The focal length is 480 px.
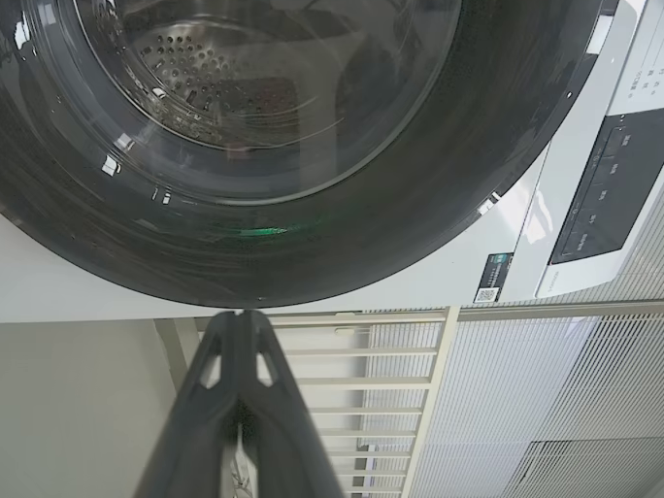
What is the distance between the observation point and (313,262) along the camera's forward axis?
437 mm

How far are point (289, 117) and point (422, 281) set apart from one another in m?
0.20

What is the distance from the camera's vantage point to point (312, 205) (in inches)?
17.37

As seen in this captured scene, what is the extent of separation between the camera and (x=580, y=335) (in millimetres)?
1916

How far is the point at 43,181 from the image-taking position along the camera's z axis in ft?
1.18

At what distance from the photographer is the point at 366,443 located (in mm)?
2059

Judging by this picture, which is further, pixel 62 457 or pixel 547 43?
pixel 62 457

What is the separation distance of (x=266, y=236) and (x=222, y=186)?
0.203ft

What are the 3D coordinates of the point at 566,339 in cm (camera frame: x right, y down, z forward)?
(86.7, 34.3, 192.3)

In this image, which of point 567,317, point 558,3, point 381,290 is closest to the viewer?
point 558,3

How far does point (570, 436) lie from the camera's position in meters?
2.25

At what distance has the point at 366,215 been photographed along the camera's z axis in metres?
0.43

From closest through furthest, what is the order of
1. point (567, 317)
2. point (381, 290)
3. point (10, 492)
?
point (381, 290)
point (10, 492)
point (567, 317)

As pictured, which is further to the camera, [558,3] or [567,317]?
[567,317]

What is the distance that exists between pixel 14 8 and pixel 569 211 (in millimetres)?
466

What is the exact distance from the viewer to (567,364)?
78.66 inches

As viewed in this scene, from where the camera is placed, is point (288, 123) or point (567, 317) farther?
point (567, 317)

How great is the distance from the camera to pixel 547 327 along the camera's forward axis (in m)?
1.88

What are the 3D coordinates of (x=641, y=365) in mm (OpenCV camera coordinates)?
(1186, 457, 2016)

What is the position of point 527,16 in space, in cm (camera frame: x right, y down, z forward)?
(12.1, -14.5, 32.8)

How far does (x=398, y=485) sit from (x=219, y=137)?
7.170 ft

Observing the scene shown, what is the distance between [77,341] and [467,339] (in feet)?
4.60

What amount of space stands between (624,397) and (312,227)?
2158 millimetres
